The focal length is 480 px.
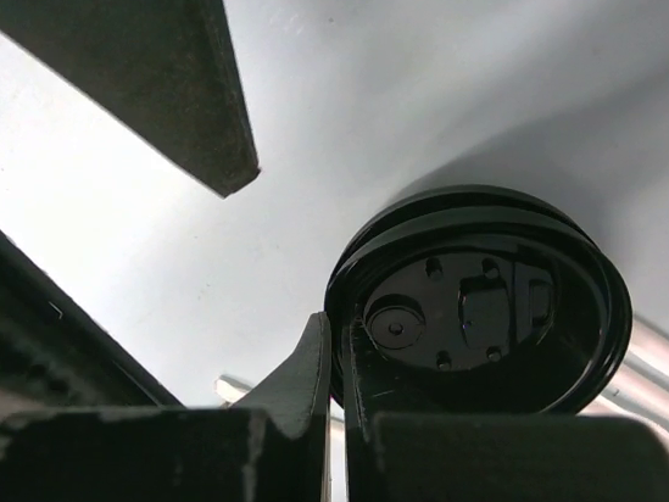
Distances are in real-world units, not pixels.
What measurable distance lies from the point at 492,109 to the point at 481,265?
47mm

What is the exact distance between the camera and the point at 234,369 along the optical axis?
0.731 feet

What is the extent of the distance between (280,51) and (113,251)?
0.374ft

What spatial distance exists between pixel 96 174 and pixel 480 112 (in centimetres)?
14.4

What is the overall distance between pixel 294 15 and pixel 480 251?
8.9 cm

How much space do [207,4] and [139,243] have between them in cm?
14.5

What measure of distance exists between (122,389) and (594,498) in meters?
0.276

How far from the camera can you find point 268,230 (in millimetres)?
182

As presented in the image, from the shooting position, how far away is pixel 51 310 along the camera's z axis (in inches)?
9.76

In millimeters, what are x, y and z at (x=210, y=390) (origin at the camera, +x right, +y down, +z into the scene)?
(-62, 69, 234)

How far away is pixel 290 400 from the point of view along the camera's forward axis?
82mm

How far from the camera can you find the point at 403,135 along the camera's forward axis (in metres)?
0.153

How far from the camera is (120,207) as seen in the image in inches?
7.61

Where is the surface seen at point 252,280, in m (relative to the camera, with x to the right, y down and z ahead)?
(-0.033, 0.012, 0.195)

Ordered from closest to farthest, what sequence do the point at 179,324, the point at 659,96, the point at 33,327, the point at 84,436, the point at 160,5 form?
1. the point at 84,436
2. the point at 160,5
3. the point at 659,96
4. the point at 179,324
5. the point at 33,327

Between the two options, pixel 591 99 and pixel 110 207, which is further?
pixel 110 207

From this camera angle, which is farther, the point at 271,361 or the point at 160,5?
the point at 271,361

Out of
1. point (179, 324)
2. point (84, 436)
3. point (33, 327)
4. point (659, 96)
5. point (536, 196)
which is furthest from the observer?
point (33, 327)

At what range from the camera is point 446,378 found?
15.9 cm

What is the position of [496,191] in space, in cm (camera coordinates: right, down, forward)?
(5.0, -1.8, 14.8)

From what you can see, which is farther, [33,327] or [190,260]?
[33,327]

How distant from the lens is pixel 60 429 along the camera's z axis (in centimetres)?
3.3

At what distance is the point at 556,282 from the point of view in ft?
0.467
